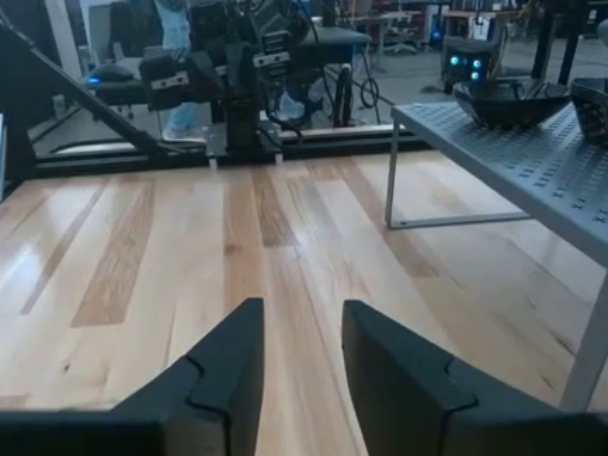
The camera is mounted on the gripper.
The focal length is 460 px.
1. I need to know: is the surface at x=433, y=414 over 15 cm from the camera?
Nope
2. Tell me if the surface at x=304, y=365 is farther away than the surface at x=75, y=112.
Nope
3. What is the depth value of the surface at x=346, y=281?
About 43.9 cm from the camera.
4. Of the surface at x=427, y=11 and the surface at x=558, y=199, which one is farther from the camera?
It's the surface at x=427, y=11.
